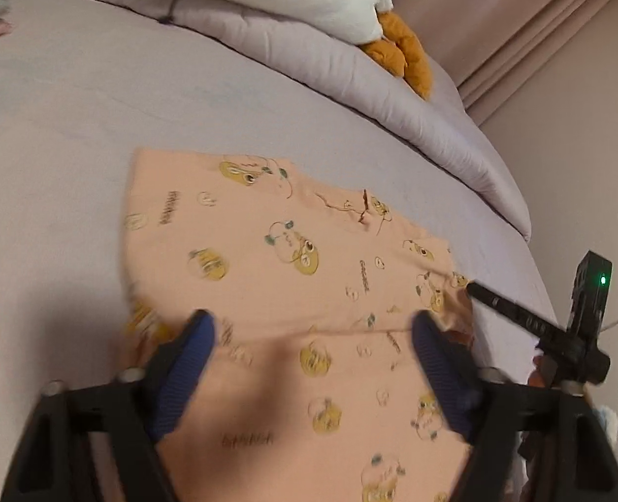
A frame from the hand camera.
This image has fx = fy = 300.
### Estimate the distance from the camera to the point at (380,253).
29.5 cm

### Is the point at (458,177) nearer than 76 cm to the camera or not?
Yes

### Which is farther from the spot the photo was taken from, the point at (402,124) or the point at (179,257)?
The point at (402,124)

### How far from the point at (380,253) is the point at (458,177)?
43.4 cm

